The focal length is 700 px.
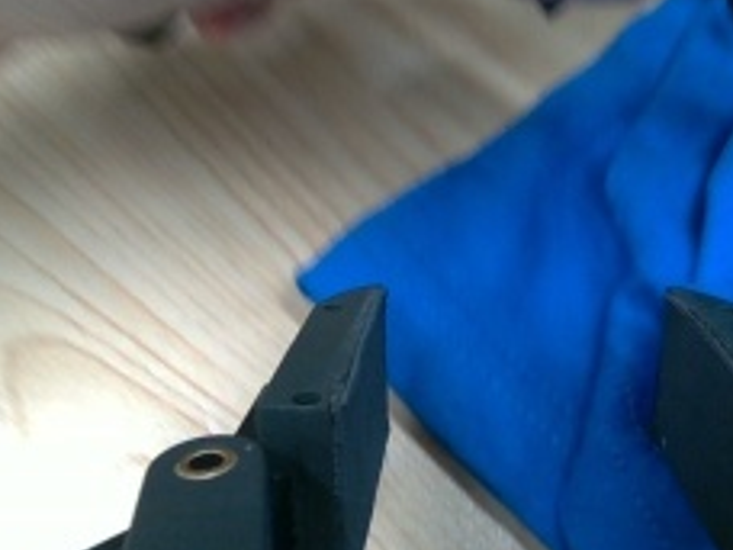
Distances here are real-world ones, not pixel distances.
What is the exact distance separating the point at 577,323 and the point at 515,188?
4.0 centimetres

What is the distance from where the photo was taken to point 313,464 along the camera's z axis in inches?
2.78

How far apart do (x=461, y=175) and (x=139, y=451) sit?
2.91 inches

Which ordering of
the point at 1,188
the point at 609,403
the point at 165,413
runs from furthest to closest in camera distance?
1. the point at 1,188
2. the point at 165,413
3. the point at 609,403

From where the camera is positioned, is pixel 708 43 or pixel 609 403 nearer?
pixel 609 403

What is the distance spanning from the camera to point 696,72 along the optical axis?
14.2cm

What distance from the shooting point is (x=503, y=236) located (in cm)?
12.1

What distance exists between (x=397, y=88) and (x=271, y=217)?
0.04 m

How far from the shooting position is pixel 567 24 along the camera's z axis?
0.15 meters

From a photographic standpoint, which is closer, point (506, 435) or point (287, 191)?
point (506, 435)

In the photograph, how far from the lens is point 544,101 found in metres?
0.14

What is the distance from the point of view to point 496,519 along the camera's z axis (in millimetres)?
106

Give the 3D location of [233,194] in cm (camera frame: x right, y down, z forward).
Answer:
(-2.4, -1.5, 13.6)

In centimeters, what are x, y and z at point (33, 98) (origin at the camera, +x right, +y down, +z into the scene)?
(-6.5, -3.5, 14.9)

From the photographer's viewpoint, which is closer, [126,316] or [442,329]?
[442,329]

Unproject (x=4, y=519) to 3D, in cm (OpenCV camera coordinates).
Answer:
(-5.3, 3.6, 11.0)

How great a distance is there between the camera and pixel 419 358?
0.330ft

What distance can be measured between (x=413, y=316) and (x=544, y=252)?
2.6 cm

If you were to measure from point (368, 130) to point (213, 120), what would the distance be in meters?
0.03

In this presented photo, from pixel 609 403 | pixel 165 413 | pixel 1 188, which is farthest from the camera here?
pixel 1 188

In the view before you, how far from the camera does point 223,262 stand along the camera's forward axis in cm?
12.9

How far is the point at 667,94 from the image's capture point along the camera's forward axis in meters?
0.14

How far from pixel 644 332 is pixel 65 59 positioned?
0.419 feet
